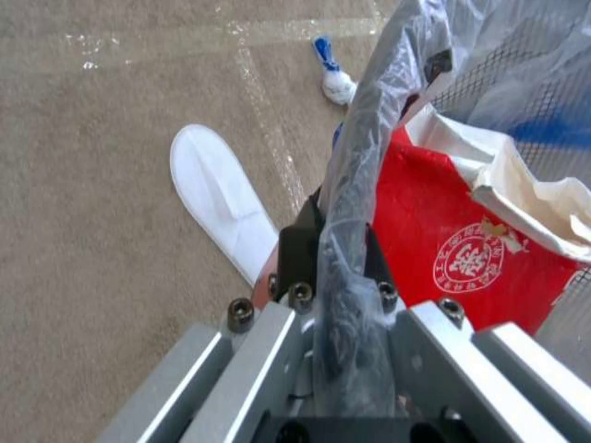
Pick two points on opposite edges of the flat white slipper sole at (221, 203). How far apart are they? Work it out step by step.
Physical size: about 10.5 cm
Edge pixels: (196, 222), (250, 183)
Apparent size = sqrt((250 - 196)^2 + (222 - 183)^2) = 67 px
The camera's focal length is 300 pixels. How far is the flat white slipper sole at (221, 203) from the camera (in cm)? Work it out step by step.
Distance from the camera = focal length * physical size / apparent size = 300 * 10.5 / 67 = 47.0 cm
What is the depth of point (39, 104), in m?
0.376
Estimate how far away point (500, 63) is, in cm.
15.4
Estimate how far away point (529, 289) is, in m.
0.154
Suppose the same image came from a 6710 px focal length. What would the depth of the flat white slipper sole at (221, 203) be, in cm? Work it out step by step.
Distance from the camera = focal length * physical size / apparent size = 6710 * 10.5 / 67 = 1051.6 cm
